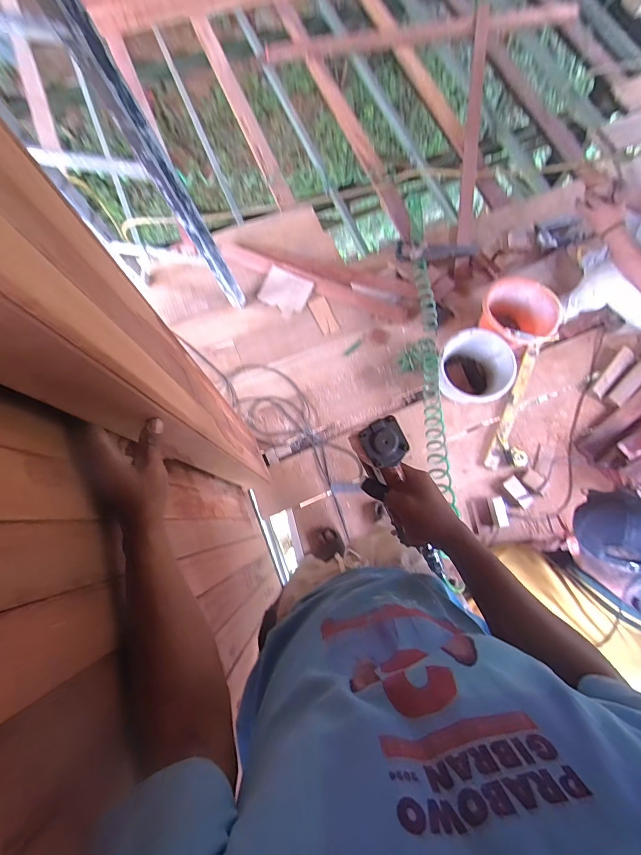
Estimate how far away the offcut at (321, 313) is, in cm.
161.9
